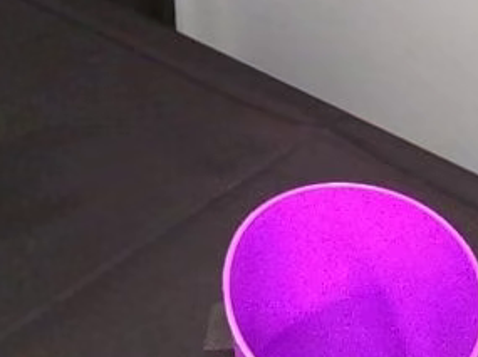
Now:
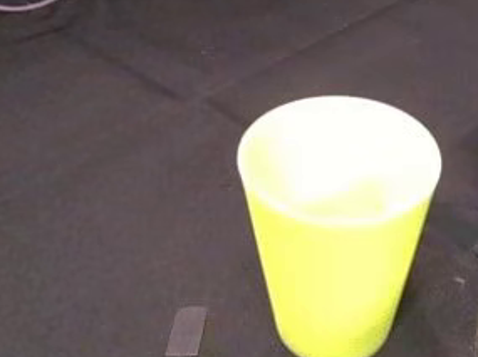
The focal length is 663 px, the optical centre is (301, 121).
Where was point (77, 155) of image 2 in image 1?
out of view
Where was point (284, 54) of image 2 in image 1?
[35, 311]
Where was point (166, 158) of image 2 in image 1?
out of view
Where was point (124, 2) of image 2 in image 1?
out of view
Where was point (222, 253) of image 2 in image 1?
out of view
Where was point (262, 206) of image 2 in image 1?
out of view
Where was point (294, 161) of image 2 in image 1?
out of view
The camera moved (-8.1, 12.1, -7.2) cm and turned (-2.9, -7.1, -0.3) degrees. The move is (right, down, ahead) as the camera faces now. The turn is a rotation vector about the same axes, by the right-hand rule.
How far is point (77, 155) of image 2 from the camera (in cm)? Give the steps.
Match in image 1: out of view, so can't triangulate
Depth by eye ≈ 33.9 cm
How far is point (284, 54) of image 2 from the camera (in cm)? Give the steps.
Match in image 1: (35, 311)
Lens distortion: small
Without the rotation = (35, 311) rotated by (2.9, 7.1, 0.3) degrees = (128, 267)
Shift in y = 267 - 54 = 213 px
Pixels from centre = 267 - 121 = 146 px
Depth = (focal length * move down - pixels from centre * move ahead) / shift = (663 * 12.1 - 146 * (-7.2)) / 213 = (8022.3 - (-1051.2)) / 213 = 9073.5 / 213 = 42.6 cm
